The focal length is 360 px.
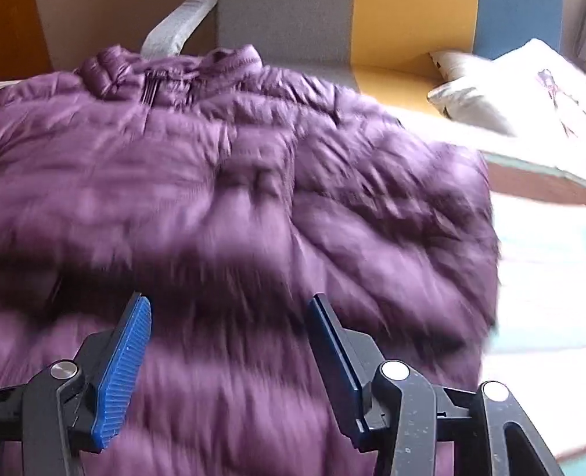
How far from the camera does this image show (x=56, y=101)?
0.804 feet

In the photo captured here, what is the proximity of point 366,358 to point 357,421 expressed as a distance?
20 mm

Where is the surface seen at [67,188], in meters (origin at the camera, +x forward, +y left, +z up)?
(0.153, 0.111, 0.024)

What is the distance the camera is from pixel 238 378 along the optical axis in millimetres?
141

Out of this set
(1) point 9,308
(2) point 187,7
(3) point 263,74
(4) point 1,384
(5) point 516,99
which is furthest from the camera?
(2) point 187,7

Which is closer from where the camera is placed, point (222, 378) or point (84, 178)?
point (222, 378)

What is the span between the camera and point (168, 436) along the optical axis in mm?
117

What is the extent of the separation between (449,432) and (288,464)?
0.070 metres

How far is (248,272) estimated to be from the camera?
0.152 m

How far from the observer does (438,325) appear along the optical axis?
0.159 meters

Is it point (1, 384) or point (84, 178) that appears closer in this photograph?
point (1, 384)

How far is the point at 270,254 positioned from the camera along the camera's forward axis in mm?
156

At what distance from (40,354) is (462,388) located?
19.5cm

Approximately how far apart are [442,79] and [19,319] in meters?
1.059

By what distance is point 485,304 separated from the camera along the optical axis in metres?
0.166

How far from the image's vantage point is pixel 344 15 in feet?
2.693

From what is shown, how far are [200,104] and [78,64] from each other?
1.506 meters

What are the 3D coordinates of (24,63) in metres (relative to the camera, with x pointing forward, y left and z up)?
(1.100, 1.128, 0.753)

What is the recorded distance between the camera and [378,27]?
0.835m

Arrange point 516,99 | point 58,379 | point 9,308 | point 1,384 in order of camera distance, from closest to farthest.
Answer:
1. point 58,379
2. point 1,384
3. point 9,308
4. point 516,99

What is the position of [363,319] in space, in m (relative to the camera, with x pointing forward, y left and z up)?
(0.159, -0.032, -0.037)

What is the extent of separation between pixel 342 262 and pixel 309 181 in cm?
6.2
